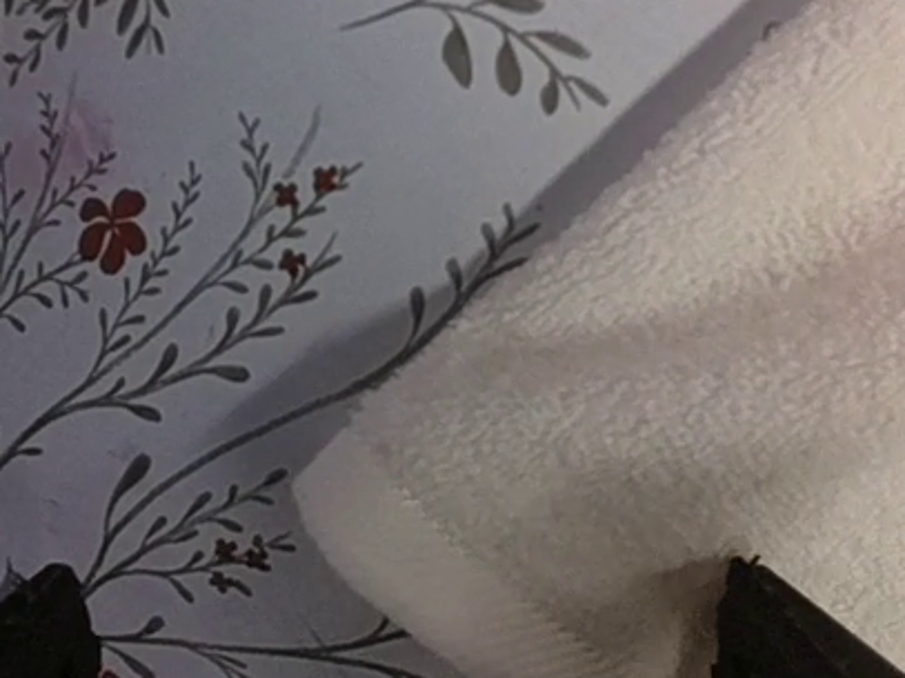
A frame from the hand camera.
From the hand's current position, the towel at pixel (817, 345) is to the right.
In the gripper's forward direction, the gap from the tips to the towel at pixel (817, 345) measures 0.4 inches.
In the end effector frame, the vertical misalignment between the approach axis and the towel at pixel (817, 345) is 1.4 inches up.
